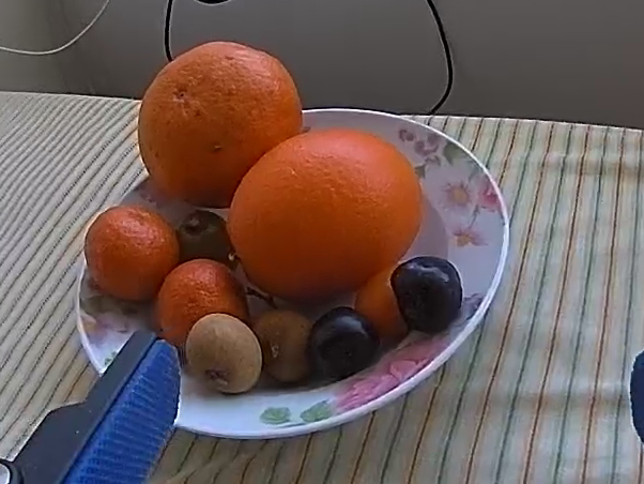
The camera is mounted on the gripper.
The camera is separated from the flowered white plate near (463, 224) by 10 inches.
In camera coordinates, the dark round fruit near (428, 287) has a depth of 8 inches.
